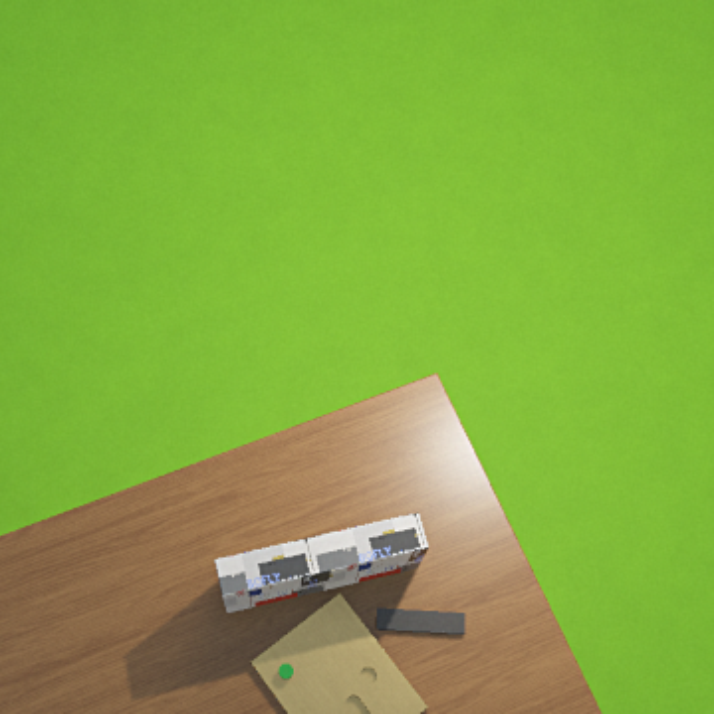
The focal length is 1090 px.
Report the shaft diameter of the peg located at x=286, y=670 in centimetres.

1.5

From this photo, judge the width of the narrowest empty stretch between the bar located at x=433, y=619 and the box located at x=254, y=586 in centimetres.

3.1

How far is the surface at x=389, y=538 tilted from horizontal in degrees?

0

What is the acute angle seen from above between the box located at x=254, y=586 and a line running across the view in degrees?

15

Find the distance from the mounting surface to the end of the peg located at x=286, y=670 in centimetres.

1.0

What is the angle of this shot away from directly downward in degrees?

23

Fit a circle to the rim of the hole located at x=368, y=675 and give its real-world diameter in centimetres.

1.7

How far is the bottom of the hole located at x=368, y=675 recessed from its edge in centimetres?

0.5

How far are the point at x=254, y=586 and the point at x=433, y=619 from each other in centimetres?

20.3

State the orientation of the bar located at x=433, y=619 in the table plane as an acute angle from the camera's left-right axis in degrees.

2

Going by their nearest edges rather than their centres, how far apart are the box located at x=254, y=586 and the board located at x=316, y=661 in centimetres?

0.8

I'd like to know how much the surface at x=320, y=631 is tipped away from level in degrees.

0

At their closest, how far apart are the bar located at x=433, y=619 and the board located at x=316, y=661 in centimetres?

0.7

